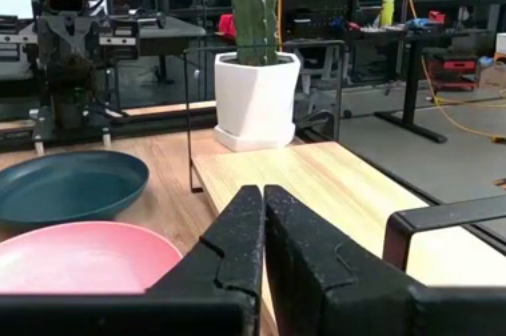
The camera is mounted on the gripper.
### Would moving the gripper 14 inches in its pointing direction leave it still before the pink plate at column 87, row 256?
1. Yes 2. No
2.

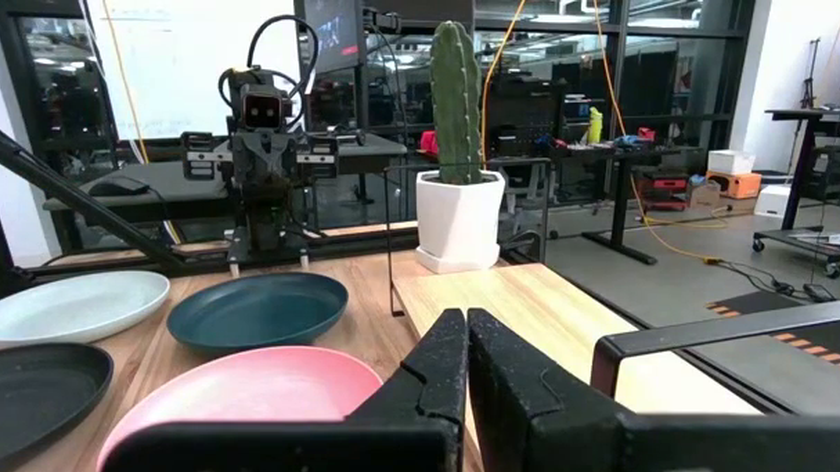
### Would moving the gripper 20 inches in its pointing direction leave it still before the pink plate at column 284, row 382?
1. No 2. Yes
1.

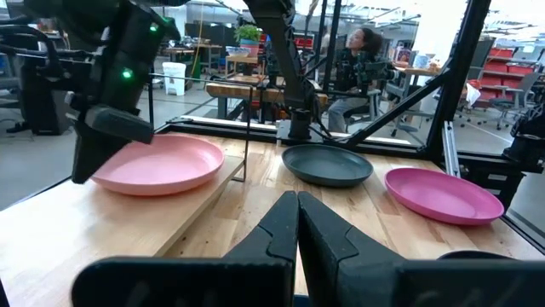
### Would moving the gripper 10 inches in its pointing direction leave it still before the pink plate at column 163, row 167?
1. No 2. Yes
2.

